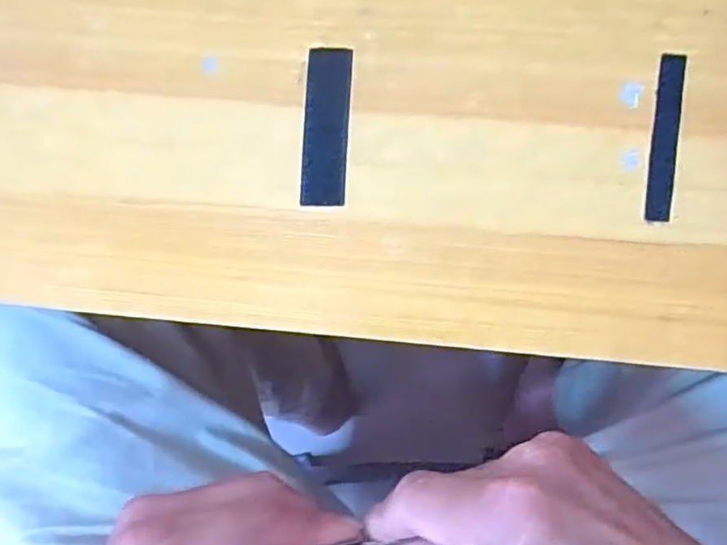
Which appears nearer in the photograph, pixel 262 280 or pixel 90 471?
pixel 262 280

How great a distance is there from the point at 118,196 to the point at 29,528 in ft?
0.562

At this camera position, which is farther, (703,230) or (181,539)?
(703,230)

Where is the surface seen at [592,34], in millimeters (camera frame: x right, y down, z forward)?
(98, -101, 283)

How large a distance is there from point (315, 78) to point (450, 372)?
1.716 feet

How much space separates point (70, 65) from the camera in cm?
29.4

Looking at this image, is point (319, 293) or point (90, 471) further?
point (90, 471)

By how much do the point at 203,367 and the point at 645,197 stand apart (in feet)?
0.902

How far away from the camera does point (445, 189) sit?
27.9cm

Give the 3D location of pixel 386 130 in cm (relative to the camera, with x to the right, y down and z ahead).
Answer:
(1.0, -6.1, 28.4)

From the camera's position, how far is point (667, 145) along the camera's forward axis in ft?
0.903

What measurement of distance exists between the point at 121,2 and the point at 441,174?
0.166 m

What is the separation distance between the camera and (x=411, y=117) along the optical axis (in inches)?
11.22

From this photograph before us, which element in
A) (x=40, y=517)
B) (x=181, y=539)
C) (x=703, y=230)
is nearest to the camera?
(x=181, y=539)

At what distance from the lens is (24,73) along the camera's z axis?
11.51 inches

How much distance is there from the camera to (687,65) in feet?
0.920

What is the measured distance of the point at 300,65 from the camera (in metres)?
0.288

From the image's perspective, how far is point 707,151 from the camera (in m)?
0.277

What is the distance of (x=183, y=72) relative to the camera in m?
0.293

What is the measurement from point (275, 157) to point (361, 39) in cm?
6.4

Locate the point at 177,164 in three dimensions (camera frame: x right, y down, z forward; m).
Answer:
(-0.082, -0.047, 0.285)

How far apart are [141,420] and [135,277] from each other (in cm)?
10.3

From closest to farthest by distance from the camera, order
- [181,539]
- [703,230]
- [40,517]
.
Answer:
[181,539]
[703,230]
[40,517]
